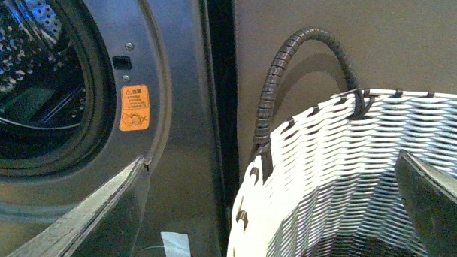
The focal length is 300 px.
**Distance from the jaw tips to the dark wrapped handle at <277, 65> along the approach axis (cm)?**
13.4 centimeters

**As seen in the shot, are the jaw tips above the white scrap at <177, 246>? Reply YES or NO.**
YES

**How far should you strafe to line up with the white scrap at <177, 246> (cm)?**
left: 10.5 centimeters

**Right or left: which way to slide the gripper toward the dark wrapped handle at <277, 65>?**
right

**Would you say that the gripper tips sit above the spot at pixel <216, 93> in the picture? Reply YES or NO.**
NO

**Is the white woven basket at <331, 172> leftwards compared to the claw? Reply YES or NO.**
NO

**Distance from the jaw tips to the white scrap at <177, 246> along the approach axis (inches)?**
7.7 inches

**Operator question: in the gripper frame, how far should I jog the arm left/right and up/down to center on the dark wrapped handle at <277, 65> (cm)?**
right: 2.0 centimeters; down: 2.7 centimeters

